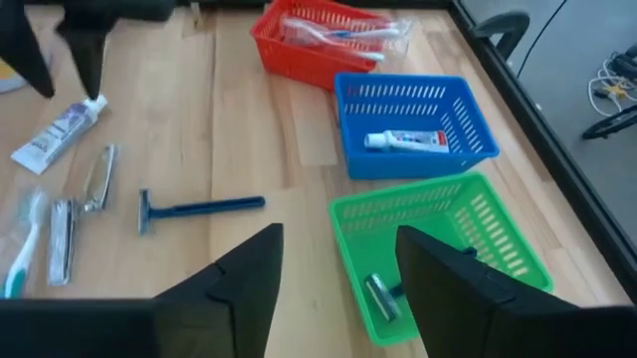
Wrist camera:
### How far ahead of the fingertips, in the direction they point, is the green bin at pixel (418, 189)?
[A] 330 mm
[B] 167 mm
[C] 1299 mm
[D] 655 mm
[B]

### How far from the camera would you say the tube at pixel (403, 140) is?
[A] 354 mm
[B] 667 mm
[A]

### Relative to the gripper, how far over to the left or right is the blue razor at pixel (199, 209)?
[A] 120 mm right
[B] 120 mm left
[B]

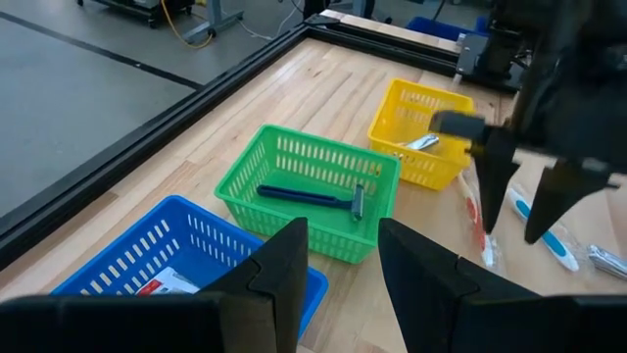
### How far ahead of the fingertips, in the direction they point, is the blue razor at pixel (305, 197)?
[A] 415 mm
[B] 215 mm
[B]

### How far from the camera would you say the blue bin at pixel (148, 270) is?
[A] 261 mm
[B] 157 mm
[A]

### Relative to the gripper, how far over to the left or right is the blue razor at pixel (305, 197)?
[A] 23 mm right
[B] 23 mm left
[B]

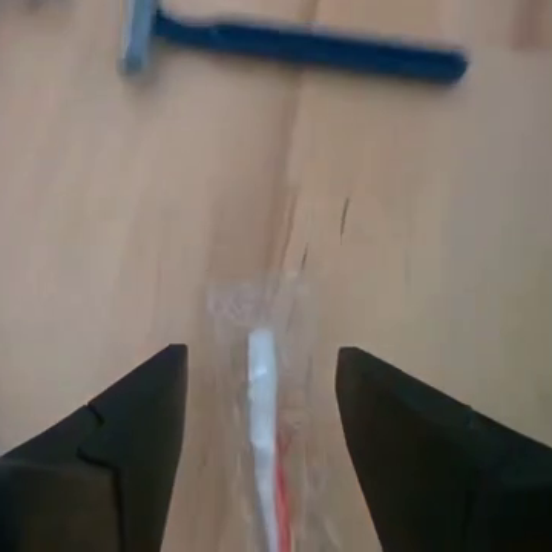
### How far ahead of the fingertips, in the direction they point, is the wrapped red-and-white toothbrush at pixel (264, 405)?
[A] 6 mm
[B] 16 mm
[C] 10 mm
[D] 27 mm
[D]

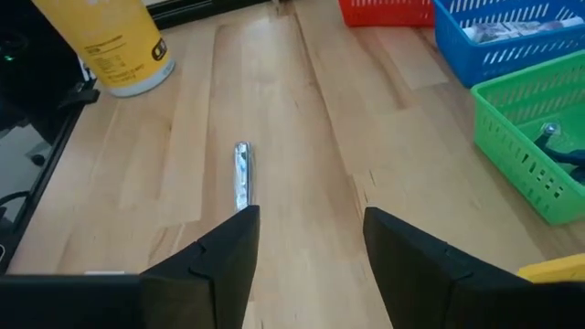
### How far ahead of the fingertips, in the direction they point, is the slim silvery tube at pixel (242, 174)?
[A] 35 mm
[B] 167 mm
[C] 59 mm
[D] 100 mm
[B]

